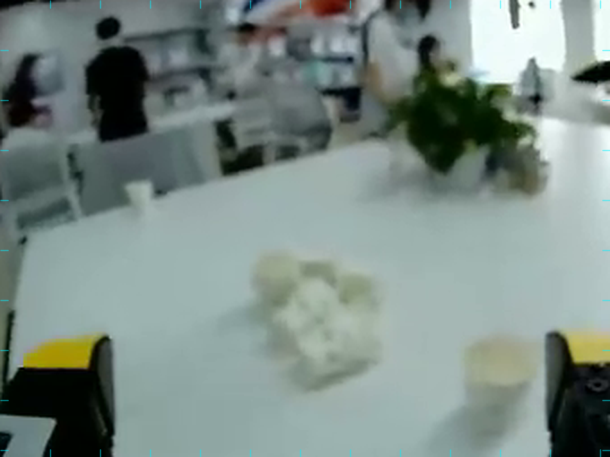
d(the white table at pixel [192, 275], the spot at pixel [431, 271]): 427 millimeters
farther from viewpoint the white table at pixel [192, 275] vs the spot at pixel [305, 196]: the spot at pixel [305, 196]
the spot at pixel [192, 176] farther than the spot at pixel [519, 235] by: 721 millimeters
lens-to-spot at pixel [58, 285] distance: 663 millimeters
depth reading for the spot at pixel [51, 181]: 1843 millimeters
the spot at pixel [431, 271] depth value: 622 millimeters
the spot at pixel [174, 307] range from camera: 598 millimeters
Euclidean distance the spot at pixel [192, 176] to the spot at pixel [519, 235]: 1139 millimeters
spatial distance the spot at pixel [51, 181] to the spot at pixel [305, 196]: 1690 millimeters
